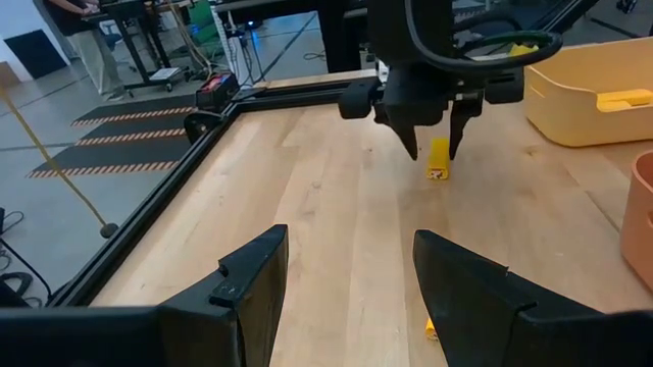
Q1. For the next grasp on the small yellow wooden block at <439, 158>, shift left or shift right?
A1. Right.

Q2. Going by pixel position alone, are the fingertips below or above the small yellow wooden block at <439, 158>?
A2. Below.

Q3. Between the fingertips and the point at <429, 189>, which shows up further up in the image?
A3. The point at <429, 189>.

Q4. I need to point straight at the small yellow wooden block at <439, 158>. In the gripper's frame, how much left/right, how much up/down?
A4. Right 4.8 inches; down 1.9 inches.

